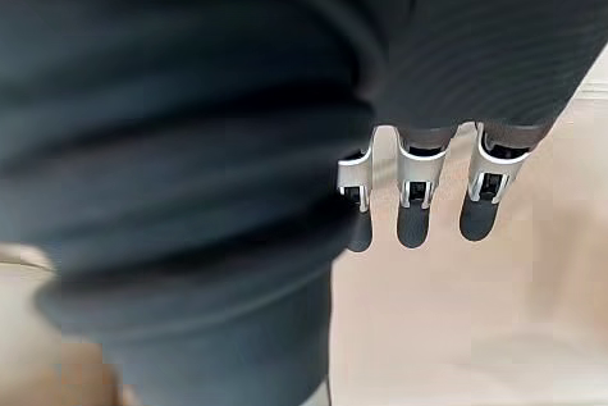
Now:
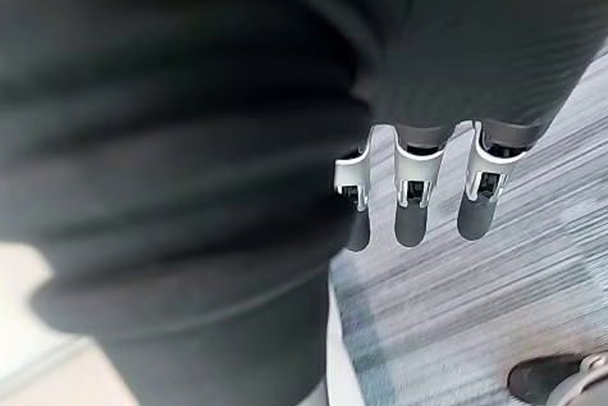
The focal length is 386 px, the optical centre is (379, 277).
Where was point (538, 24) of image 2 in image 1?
on the gripper
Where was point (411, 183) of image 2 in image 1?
on the gripper
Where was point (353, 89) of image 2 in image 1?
on the gripper
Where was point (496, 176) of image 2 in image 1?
on the gripper
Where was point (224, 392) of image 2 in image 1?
on the gripper
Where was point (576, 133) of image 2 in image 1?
out of view
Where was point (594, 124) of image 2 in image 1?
out of view
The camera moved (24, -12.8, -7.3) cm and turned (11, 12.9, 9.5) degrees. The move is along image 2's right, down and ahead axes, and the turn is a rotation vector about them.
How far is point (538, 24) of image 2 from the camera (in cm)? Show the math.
In image 1: it moves with the camera, so can't triangulate
Depth by eye ≈ 6.2 cm
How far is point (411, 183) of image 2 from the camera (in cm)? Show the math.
In image 1: it moves with the camera, so can't triangulate
Depth by eye ≈ 15.7 cm
